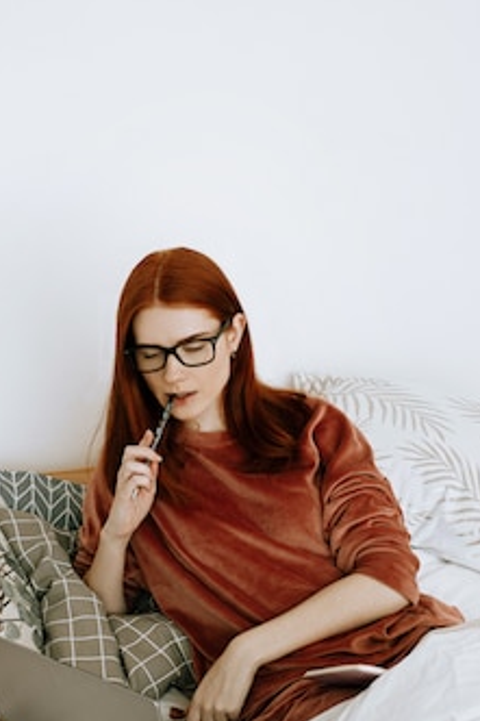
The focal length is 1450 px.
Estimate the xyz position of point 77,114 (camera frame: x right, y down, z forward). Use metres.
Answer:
(-0.27, -0.41, 2.37)

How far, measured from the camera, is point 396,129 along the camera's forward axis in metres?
2.75

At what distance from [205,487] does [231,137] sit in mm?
773

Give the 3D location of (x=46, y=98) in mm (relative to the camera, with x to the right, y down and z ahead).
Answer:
(-313, -424, 2338)

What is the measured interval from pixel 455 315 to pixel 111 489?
3.42ft

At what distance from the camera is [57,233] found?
7.80 ft

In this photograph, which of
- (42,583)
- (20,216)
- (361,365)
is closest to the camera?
(42,583)

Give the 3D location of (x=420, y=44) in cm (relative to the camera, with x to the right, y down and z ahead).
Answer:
(34, -60, 275)

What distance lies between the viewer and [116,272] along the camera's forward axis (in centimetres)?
245

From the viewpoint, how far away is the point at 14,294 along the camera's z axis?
2352 millimetres

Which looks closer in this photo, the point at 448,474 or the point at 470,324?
the point at 448,474

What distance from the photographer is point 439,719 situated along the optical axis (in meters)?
1.52

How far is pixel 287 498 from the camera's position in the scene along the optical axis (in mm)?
1984

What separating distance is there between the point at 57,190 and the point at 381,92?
70 centimetres

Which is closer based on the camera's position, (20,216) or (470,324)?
(20,216)

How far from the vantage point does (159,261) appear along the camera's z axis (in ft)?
6.48

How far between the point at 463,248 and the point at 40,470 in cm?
99

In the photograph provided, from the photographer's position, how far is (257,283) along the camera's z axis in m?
2.61

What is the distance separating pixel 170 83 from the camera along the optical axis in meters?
2.47

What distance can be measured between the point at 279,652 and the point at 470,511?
66 centimetres

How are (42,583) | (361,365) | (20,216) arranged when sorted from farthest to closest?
(361,365) → (20,216) → (42,583)

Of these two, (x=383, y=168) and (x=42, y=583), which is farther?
(x=383, y=168)

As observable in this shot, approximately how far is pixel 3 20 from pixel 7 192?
0.88 feet
